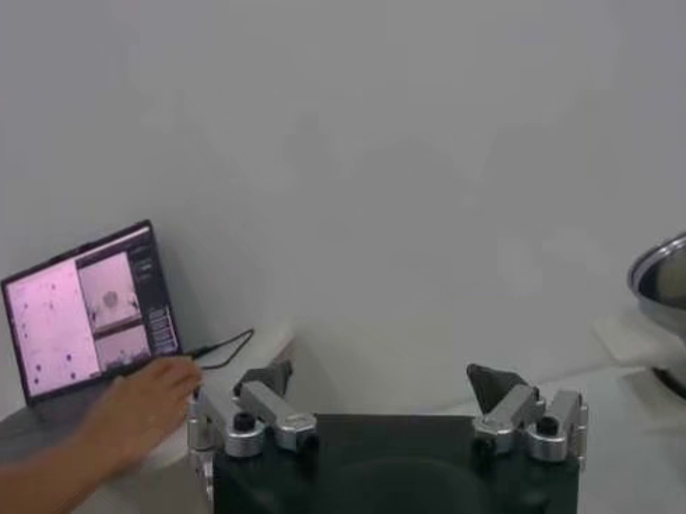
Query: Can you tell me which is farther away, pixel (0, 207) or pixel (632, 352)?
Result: Pixel (0, 207).
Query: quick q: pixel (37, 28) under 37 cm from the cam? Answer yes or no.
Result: No.
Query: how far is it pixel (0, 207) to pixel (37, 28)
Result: 33.8 cm.
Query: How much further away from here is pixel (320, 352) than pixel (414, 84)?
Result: 11.3 cm.
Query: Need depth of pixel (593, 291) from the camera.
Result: 64.9 cm.
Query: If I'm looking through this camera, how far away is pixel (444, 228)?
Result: 69.0 cm.
